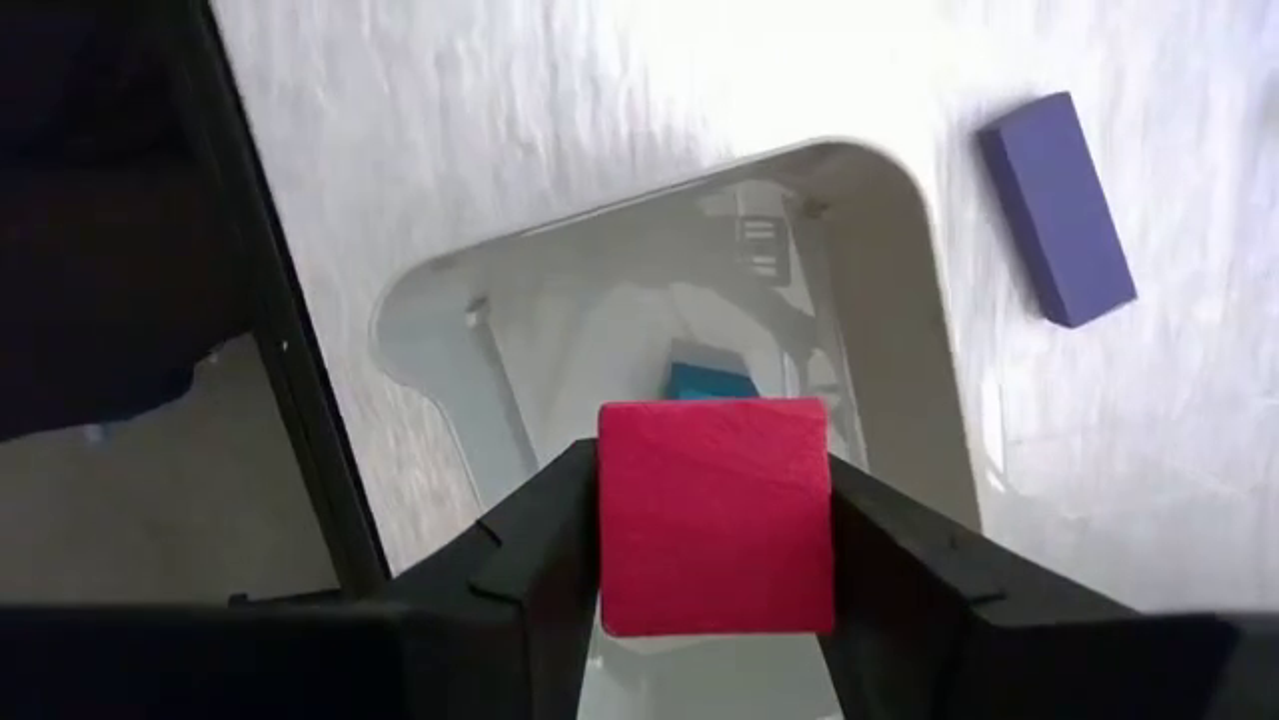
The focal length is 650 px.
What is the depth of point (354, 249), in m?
0.234
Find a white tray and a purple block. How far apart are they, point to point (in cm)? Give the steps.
White tray: at (880, 241), depth ≈ 18.3 cm
Purple block: at (1056, 207), depth ≈ 21.3 cm
Difference across the image ≈ 7.2 cm
Depth difference = 21.3 - 18.3 = 3.0 cm
Straight-line distance = √(difference across the image² + depth difference²) = √(7.2² + 3.0²) = 7.8 cm
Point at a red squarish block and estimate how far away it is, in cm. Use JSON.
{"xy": [716, 511], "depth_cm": 8.5}
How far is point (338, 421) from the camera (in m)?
0.253
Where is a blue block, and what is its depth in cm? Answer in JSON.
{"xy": [700, 377], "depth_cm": 23.7}
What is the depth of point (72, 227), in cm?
41.8
